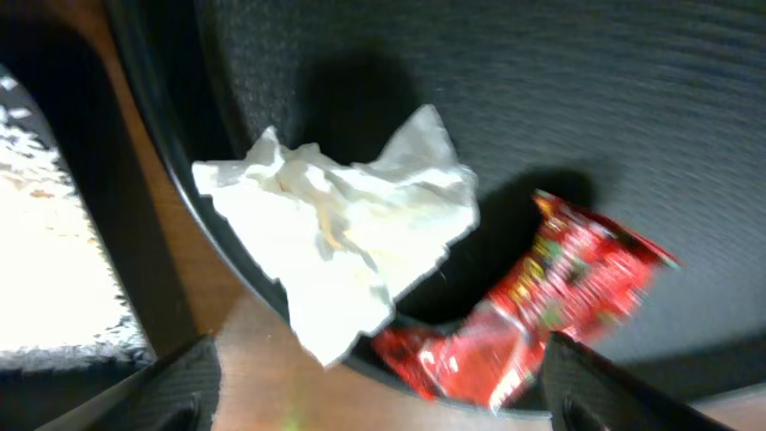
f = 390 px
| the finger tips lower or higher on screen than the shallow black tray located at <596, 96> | lower |
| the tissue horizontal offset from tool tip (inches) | right: 0.1 |
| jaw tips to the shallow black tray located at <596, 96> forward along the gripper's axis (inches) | 3.0 |
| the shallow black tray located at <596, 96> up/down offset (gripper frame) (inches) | up: 1.9 |
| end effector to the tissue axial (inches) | 1.8 |
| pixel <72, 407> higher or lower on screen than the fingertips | lower |
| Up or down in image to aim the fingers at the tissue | up |
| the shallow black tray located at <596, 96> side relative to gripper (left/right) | right |
